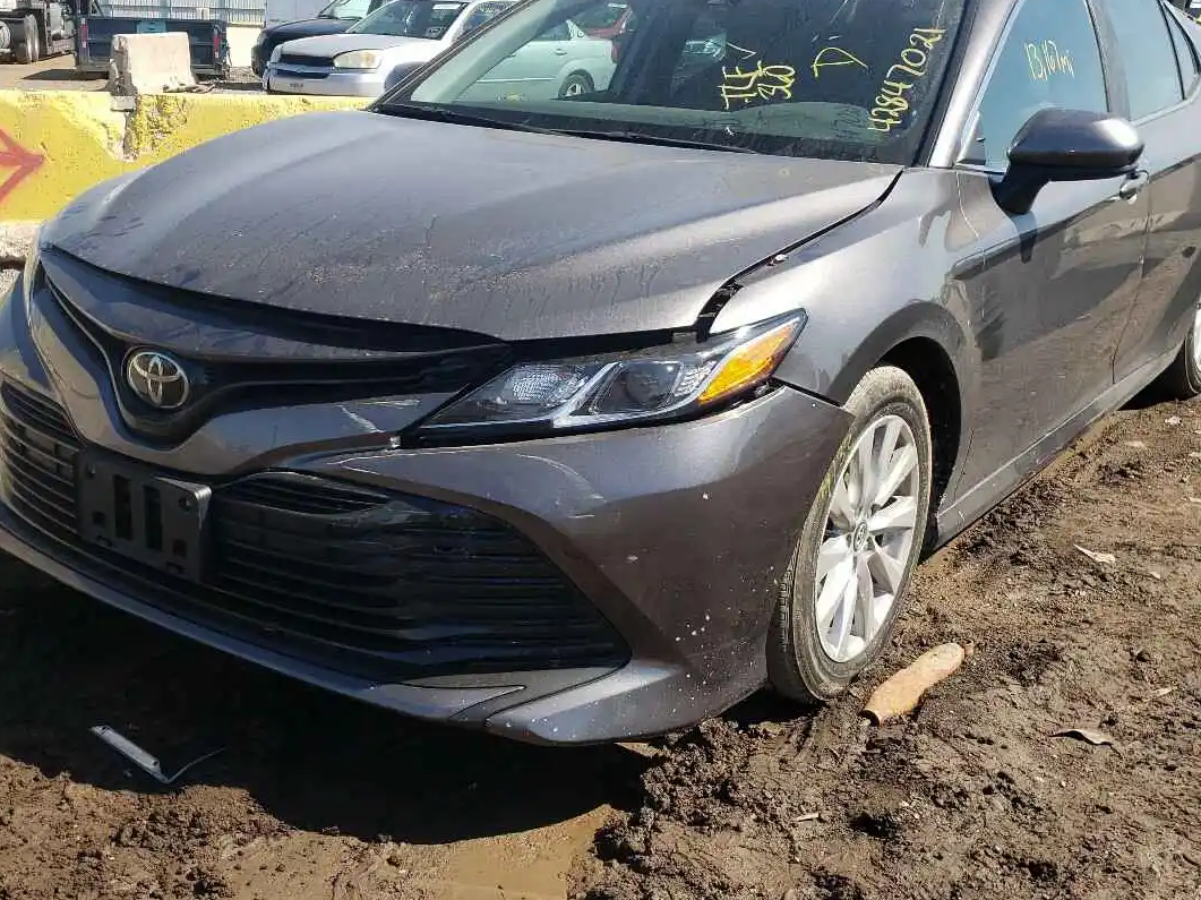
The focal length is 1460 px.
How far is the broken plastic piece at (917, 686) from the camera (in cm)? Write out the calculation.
Opposite edges: (872, 720), (957, 643)
Physical span ≈ 27.4 cm
Apparent span = sqrt((957 - 872)^2 + (720 - 643)^2) = 115 px
Distance = focal length * physical span / apparent span = 1460 * 27.4 / 115 = 347.9 cm
